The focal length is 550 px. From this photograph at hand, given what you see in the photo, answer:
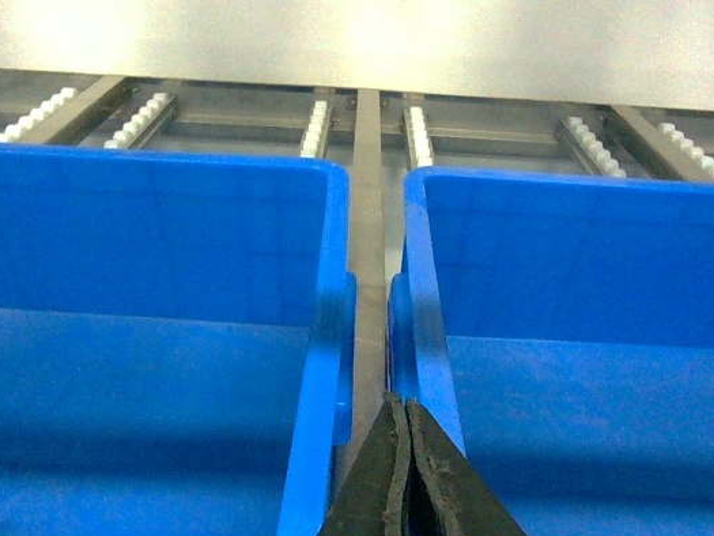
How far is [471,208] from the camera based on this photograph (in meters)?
0.405

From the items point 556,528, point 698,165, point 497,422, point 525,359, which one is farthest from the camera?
point 698,165

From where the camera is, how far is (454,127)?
1028 mm

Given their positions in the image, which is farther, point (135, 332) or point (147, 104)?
point (147, 104)

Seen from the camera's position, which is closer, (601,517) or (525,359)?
(601,517)

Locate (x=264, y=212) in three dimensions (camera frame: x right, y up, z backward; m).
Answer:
(-0.069, 0.041, -0.410)

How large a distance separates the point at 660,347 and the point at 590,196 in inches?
7.18

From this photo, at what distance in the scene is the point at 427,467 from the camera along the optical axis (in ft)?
0.254

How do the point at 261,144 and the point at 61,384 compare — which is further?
the point at 261,144

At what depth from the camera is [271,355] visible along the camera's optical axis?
0.452 meters

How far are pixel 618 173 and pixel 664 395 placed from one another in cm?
49.1

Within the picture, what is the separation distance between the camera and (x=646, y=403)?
1.448ft

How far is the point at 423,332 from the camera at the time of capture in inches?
10.45

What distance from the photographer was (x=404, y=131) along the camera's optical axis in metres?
0.975

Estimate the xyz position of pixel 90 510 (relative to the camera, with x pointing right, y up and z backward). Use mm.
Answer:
(-172, -157, -343)

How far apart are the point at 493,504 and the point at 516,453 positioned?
0.361 m

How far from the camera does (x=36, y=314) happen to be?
0.478m

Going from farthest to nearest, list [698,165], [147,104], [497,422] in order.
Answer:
[147,104] → [698,165] → [497,422]

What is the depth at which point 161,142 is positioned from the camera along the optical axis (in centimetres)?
97.0

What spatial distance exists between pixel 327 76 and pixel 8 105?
0.603 metres

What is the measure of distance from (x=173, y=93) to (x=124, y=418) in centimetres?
77.1

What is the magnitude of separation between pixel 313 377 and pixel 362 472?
0.541ft

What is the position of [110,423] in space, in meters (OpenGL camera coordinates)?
(-0.184, -0.117, -0.399)
